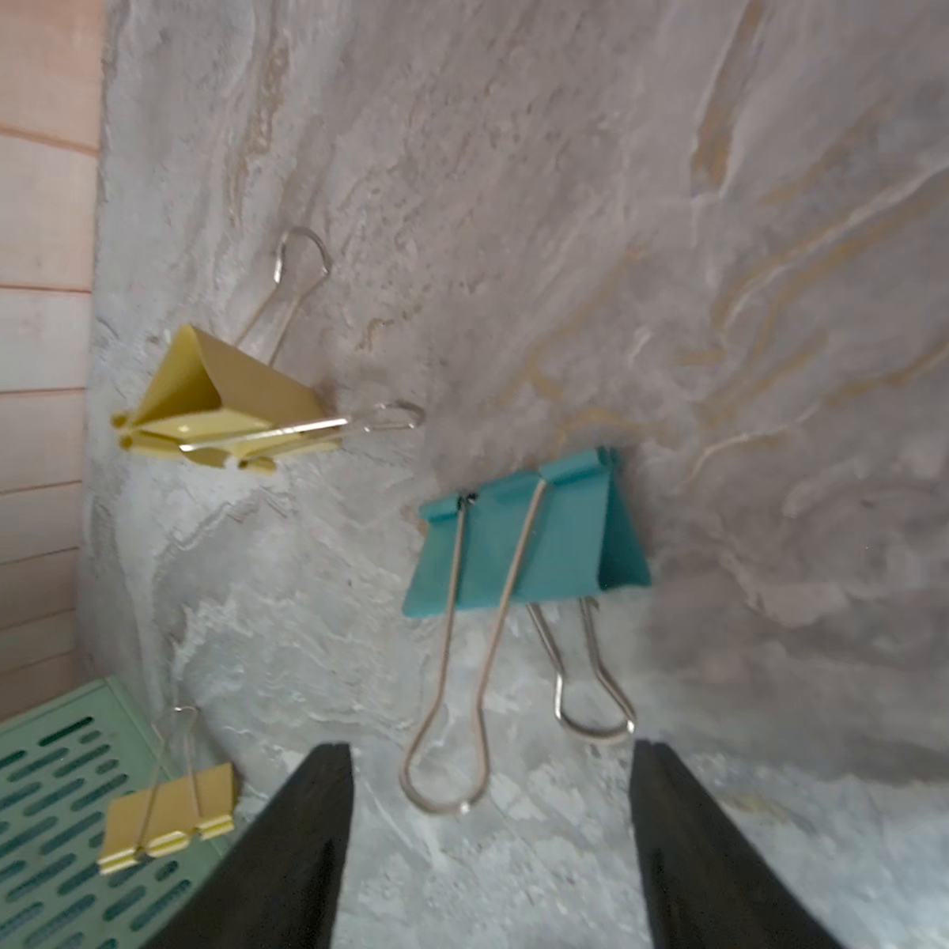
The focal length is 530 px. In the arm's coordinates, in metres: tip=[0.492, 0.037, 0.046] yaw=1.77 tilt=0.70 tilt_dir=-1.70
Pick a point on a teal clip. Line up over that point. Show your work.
Teal clip: pixel (585, 558)
Going straight down, the gripper lands at: (588, 679)
Error right in the image ≈ 0.006 m
Error up in the image ≈ 0.035 m
Image right, in the arm's axes = (cos(yaw), sin(yaw)) = (cos(1.77), sin(1.77)) = (-0.198, 0.980)
Image up, in the arm's axes = (-sin(yaw), cos(yaw)) = (-0.980, -0.198)
Move = error right × image right + error up × image up = 0.006 × (-0.198, 0.980) + 0.035 × (-0.980, -0.198) = (-0.035, -0.001) m
Target = tip + move = (0.492, 0.037) + (-0.035, -0.001) = (0.457, 0.036) m
Distance to move = √((-0.035)² + (-0.001)²) = 0.035 m
Lined up already (within 0.02 m)? 0.035 ≥ 0.02, so no
